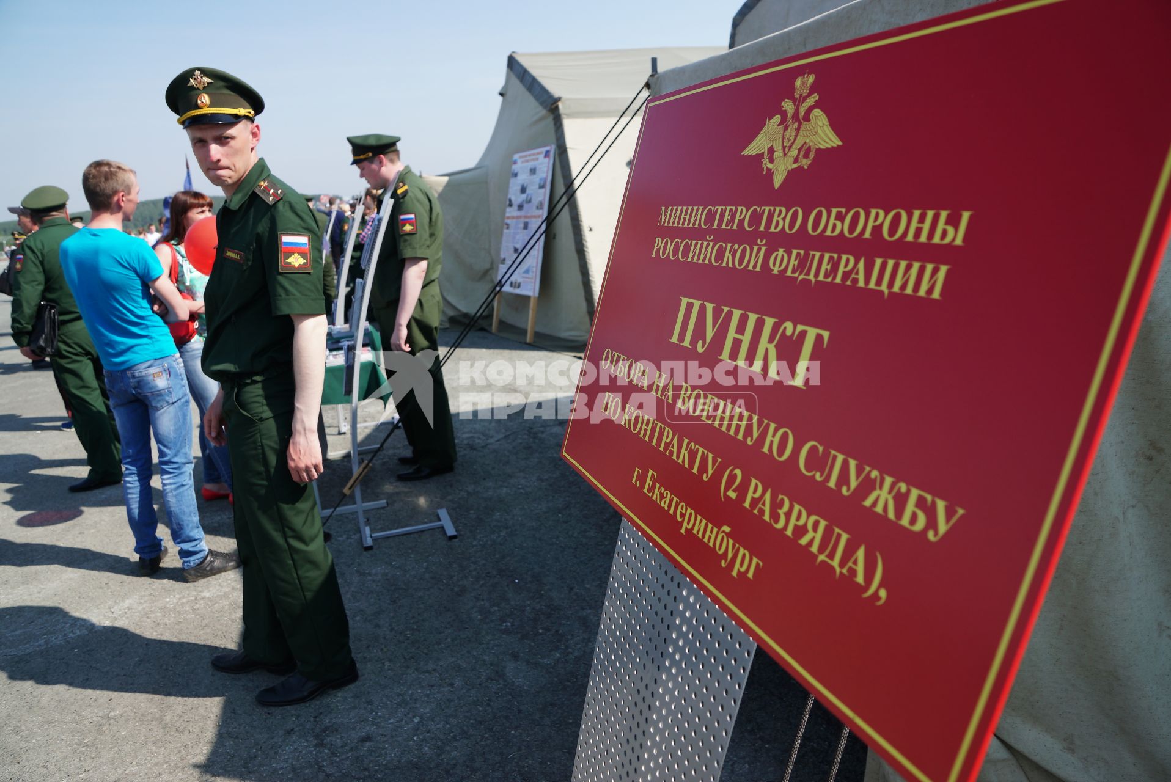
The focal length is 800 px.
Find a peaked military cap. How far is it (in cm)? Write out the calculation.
Position in the image: (212, 98)
Endpoints: (167, 93), (264, 103)
Span in pixels = √((264 - 167)² + (103 - 93)²) = 98 px
Real span ≈ 25.9 cm
Depth = focal length × real span / span in pixels = 800 × 25.9 / 98 = 211.4 cm
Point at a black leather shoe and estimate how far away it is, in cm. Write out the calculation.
Position in the image: (304, 688)
Endpoints: (256, 700), (357, 674)
Span in pixels = √((357 - 256)² + (700 - 674)²) = 104 px
Real span ≈ 32.1 cm
Depth = focal length × real span / span in pixels = 800 × 32.1 / 104 = 246.9 cm
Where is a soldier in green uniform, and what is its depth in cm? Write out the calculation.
Position in the image: (264, 396)
Endpoints: (222, 73), (302, 700)
Span in pixels = √((302 - 222)² + (700 - 73)²) = 632 px
Real span ≈ 175.2 cm
Depth = focal length × real span / span in pixels = 800 × 175.2 / 632 = 221.8 cm
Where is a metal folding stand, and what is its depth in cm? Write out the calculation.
Position in the image: (352, 384)
Endpoints: (360, 209), (370, 549)
Span in pixels = √((370 - 360)² + (549 - 209)²) = 340 px
Real span ≈ 145.9 cm
Depth = focal length × real span / span in pixels = 800 × 145.9 / 340 = 343.3 cm
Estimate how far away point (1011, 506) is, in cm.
108.0
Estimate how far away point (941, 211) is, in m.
1.194
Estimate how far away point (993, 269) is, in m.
1.130
